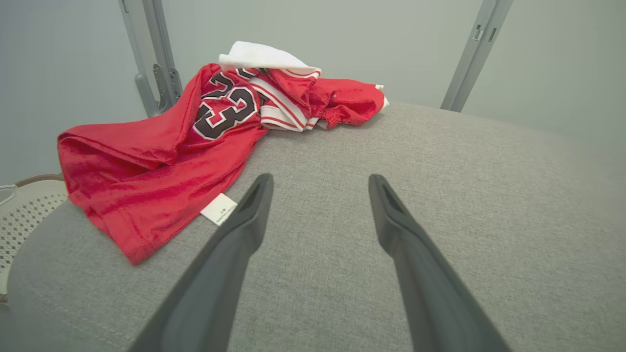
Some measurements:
Q: does the point at (282, 205) exceed 40 cm in distance from the camera
A: nope
Q: How far from the camera would you say the point at (580, 127) is?
A: 70.1 cm
Q: Which is farther away in this picture, the point at (270, 28) or the point at (445, 320)?
A: the point at (270, 28)
Q: Which of the point at (553, 264) and the point at (48, 190) is at the greater distance from the camera?
A: the point at (48, 190)
